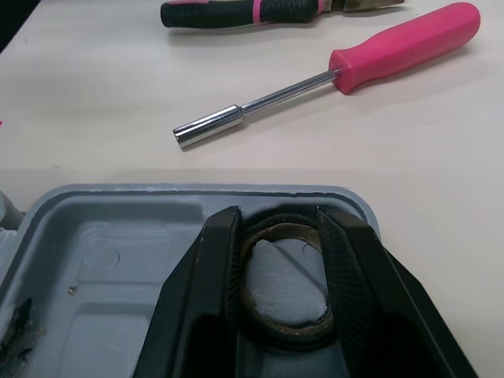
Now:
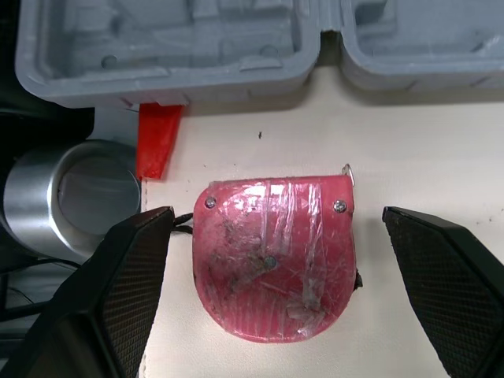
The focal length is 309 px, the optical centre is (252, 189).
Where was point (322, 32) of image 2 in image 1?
moved
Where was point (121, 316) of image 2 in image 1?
on the gripper
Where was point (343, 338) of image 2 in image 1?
out of view
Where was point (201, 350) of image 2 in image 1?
out of view
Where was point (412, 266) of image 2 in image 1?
on the gripper
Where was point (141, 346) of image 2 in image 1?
on the gripper
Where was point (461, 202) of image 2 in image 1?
out of view
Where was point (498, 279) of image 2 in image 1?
on the gripper
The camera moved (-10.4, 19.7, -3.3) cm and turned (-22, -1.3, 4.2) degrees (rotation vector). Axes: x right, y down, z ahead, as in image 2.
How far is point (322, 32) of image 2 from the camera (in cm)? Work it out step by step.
Same point in image 1: it moved, so can't triangulate
Depth by eye ≈ 11.3 cm
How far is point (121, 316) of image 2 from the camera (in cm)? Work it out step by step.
Same point in image 1: it moves with the camera, so can't triangulate
Depth by eye ≈ 6.3 cm
